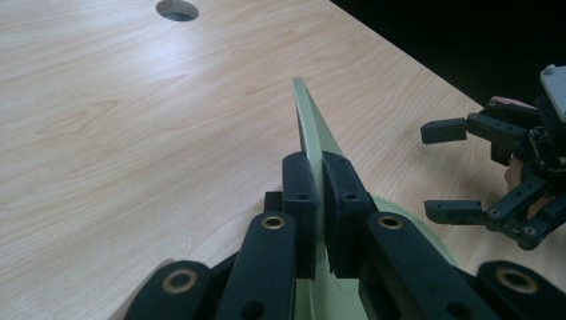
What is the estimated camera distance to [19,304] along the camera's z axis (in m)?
0.156

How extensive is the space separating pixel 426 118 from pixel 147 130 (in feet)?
1.055

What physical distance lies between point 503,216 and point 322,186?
17.8 cm

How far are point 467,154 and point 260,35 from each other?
29.5cm

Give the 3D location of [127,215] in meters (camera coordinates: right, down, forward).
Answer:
(-0.106, 0.039, 0.198)

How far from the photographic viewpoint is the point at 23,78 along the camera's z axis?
0.240 metres

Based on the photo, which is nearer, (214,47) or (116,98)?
(116,98)

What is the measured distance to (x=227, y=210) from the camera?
8.67 inches

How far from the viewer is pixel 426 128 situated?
0.290 metres

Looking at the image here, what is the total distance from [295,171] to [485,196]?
30.5cm

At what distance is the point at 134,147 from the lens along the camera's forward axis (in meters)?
0.230

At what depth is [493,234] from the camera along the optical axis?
278 millimetres

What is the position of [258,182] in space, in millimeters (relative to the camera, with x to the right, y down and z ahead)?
(-20, 19, 242)

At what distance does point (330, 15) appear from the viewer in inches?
18.03

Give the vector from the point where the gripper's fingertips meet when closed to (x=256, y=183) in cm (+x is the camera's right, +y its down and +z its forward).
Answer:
(-3.1, 1.3, 12.9)

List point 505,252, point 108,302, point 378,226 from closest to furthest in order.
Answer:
point 378,226, point 108,302, point 505,252

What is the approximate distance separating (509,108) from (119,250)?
0.337m

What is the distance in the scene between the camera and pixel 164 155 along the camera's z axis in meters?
0.233

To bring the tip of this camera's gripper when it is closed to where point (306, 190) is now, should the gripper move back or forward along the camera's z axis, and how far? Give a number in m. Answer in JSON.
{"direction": "back", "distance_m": 0.028}

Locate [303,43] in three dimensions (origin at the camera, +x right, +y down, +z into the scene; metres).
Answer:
(0.030, -0.157, 0.388)

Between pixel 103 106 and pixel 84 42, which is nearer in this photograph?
pixel 103 106

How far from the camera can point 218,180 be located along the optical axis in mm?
233

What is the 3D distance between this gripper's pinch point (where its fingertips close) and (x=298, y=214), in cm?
3.5

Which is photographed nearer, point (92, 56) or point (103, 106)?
point (103, 106)

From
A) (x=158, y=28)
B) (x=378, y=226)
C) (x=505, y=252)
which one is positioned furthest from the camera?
(x=158, y=28)

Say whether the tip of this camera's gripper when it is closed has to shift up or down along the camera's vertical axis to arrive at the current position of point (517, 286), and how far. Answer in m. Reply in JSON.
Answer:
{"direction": "down", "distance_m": 0.017}

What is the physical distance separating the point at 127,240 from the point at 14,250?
0.060 m
